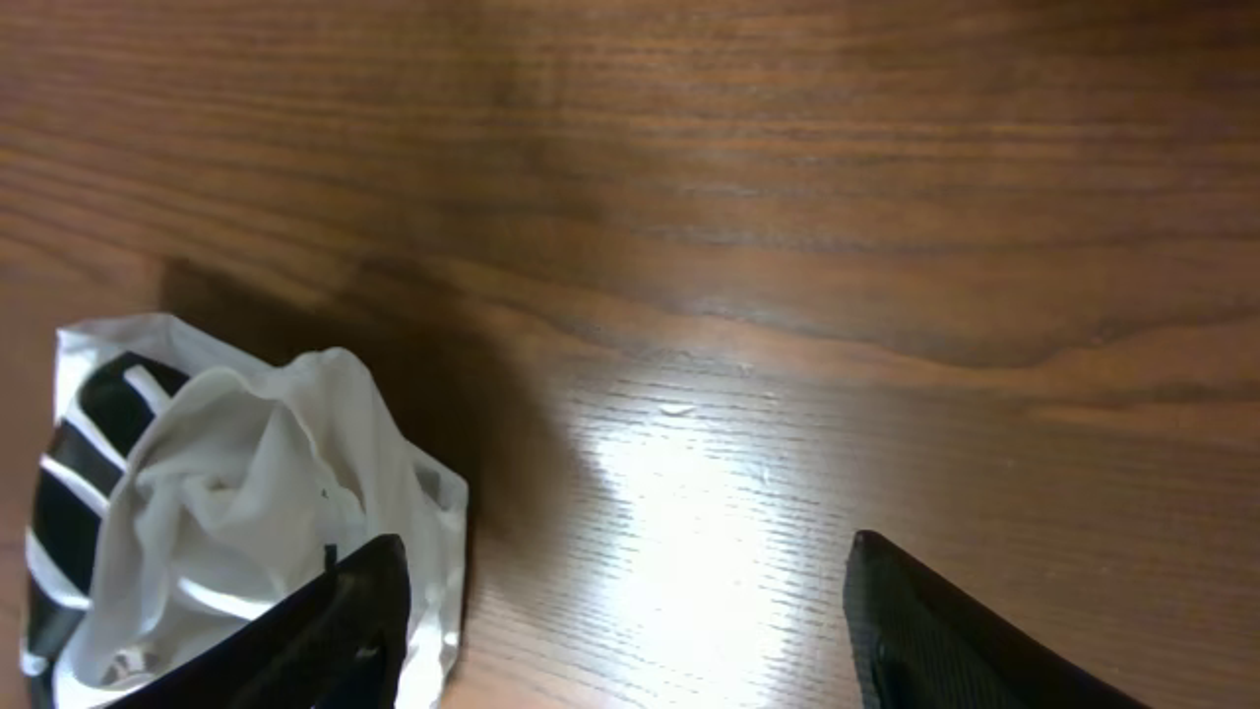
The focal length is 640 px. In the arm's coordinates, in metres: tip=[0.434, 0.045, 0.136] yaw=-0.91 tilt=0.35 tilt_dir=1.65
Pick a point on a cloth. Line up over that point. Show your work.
Cloth: at (229, 463)
Spot straight below the gripper: (743, 357)
Gap right in the image ≈ -0.182 m
Gap up in the image ≈ -0.042 m
Image right, in the arm's axes = (cos(yaw), sin(yaw)) = (cos(-0.91), sin(-0.91)) = (0.614, -0.790)
Image up, in the arm's axes = (-sin(yaw), cos(yaw)) = (0.790, 0.614)
Move = gap right × image right + gap up × image up = -0.182 × (0.614, -0.790) + (-0.042) × (0.790, 0.614) = (-0.145, 0.118) m
Goal = tip + move = (0.434, 0.045) + (-0.145, 0.118) = (0.289, 0.163) m
Distance to move = √((-0.145)² + 0.118²) = 0.187 m
Lined up before moving (within 0.02 m)? 0.187 ≥ 0.02, so no
